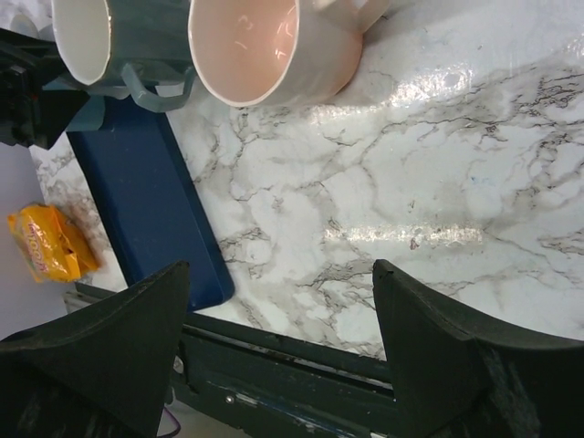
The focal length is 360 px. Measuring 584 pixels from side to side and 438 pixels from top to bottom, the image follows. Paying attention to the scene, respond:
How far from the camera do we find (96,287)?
644 mm

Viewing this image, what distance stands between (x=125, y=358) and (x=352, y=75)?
0.773 feet

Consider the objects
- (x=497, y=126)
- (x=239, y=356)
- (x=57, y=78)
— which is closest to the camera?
(x=497, y=126)

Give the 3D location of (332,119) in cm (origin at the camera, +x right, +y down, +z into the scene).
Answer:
(3.0, -8.1, 28.5)

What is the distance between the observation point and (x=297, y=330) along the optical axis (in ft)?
1.204

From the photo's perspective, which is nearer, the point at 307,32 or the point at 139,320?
the point at 139,320

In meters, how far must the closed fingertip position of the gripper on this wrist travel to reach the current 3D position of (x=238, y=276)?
0.259

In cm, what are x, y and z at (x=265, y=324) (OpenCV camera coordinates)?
(-3.2, 11.3, 39.3)

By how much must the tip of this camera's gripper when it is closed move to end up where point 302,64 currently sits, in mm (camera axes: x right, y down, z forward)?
(11, -108, 53)

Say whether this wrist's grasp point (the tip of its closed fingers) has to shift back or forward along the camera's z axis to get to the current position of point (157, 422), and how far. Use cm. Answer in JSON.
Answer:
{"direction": "back", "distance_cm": 3.7}

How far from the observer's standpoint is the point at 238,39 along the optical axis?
0.822 ft

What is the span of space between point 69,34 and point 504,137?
1.080 ft

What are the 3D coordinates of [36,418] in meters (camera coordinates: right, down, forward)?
(-0.045, 0.035, 0.063)

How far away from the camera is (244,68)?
0.827 feet

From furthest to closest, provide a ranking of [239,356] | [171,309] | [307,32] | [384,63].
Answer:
[239,356] > [384,63] > [307,32] > [171,309]

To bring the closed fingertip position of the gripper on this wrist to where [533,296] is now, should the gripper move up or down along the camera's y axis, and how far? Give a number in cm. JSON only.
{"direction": "down", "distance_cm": 3.0}

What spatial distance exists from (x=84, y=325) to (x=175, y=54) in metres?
0.268

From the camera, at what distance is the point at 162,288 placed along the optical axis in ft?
0.385

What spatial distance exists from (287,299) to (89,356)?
0.966 ft

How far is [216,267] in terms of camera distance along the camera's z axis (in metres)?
0.392

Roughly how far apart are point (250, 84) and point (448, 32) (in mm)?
131

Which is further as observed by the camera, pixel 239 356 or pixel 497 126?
pixel 239 356

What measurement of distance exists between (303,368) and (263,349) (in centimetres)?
5.7

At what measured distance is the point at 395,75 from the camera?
24.8 cm

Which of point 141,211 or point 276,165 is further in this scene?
point 141,211

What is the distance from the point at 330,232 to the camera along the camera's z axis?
312 mm

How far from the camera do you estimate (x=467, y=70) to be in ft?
0.730
